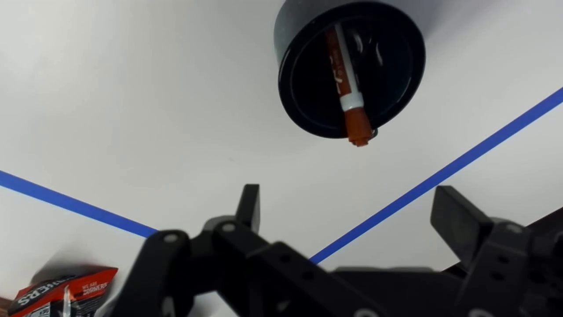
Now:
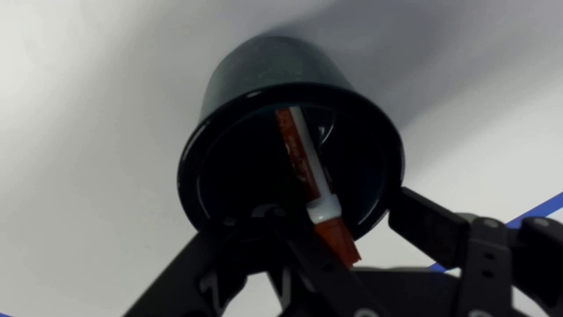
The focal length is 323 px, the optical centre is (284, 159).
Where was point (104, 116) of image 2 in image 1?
[200, 54]
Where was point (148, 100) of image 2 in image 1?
[230, 38]
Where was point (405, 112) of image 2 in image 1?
[424, 28]
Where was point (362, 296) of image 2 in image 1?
on the gripper
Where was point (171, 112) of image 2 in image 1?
[246, 46]
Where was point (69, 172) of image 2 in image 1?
[176, 101]
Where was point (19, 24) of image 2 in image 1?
out of view
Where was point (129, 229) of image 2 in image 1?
[217, 144]
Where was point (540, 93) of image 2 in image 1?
out of view
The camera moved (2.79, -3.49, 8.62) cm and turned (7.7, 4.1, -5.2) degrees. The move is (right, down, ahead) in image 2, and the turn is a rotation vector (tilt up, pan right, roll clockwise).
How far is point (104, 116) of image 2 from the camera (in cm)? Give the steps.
In image 1: (200, 54)
Lens distortion: small
With the camera's turn undone = (200, 54) rotated by (-7.7, -4.1, 5.2) degrees = (186, 91)
Shift in x = 186 - 104 = 82 px
Pixels from centre = 186 - 284 = -98 px
Depth = (focal length · move right - pixels from centre · move ahead) / shift = (323 · 2.79 - (-98) · 8.62) / 82 = (901.17 - (-844.76)) / 82 = 1745.93 / 82 = 21.3 cm
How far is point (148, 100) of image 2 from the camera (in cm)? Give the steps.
In image 1: (230, 38)
Lens distortion: small
With the camera's turn undone = (230, 38) rotated by (-7.7, -4.1, 5.2) degrees = (218, 79)
Shift in x = 218 - 148 = 70 px
Pixels from centre = 218 - 284 = -66 px
Depth = (focal length · move right - pixels from centre · move ahead) / shift = (323 · 2.79 - (-66) · 8.62) / 70 = (901.17 - (-568.92)) / 70 = 1470.09 / 70 = 21.0 cm
